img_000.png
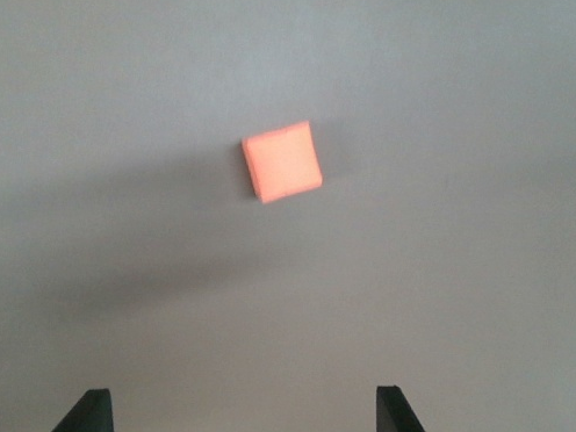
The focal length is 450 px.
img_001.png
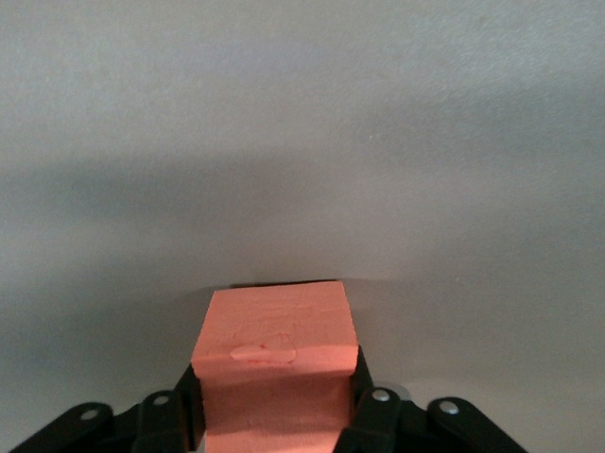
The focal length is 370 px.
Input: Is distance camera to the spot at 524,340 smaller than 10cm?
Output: no
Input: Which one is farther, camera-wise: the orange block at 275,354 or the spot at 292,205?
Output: the spot at 292,205
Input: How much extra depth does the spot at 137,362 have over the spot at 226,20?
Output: 5.3cm
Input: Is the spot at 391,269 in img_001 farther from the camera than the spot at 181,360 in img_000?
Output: no
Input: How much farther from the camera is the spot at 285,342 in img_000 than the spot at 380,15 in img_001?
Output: 39.0cm
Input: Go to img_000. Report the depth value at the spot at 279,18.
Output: 45.5cm
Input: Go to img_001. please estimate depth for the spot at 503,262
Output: 16.1cm
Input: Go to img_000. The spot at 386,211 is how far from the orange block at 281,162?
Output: 14.9cm
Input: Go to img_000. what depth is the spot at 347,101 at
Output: 48.4cm
